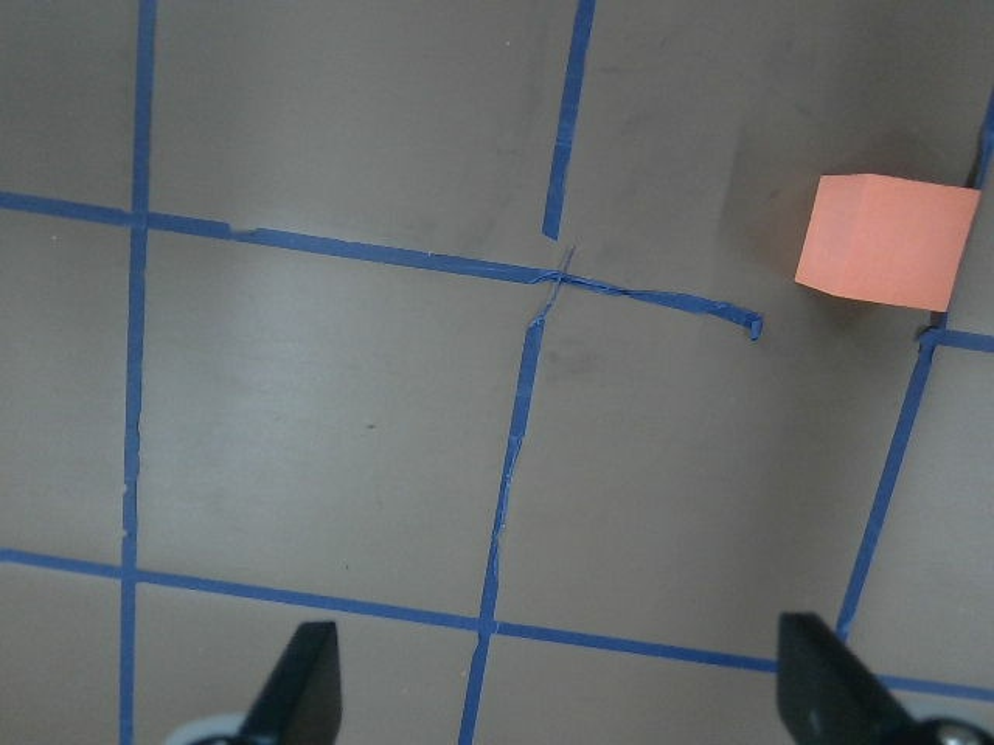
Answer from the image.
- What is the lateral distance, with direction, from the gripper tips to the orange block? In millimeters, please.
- right by 180mm
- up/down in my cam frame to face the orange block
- up
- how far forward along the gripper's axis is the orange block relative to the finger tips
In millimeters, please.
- 217mm
